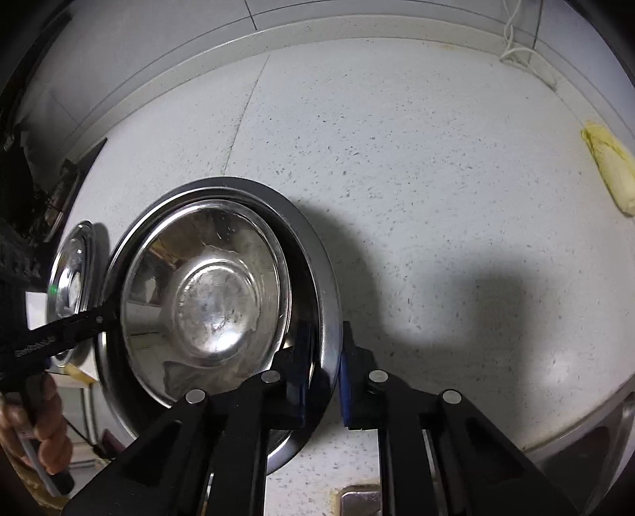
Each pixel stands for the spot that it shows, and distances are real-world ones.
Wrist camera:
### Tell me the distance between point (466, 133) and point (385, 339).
19.8 centimeters

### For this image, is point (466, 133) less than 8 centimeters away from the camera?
nope

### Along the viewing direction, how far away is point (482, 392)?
11.0 centimeters

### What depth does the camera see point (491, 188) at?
15.1 centimeters

